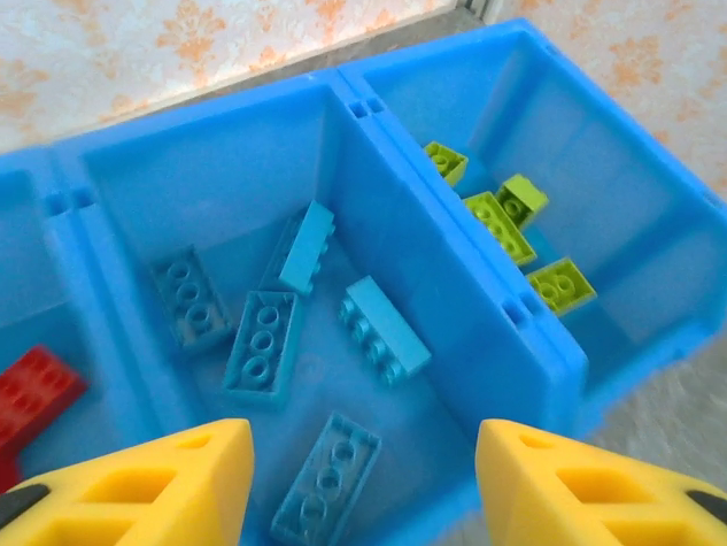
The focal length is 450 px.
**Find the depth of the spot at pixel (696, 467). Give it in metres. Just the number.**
0.294

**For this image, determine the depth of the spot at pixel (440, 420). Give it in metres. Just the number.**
0.281

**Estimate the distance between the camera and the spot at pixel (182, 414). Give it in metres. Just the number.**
0.159

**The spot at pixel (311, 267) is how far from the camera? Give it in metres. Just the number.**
0.286

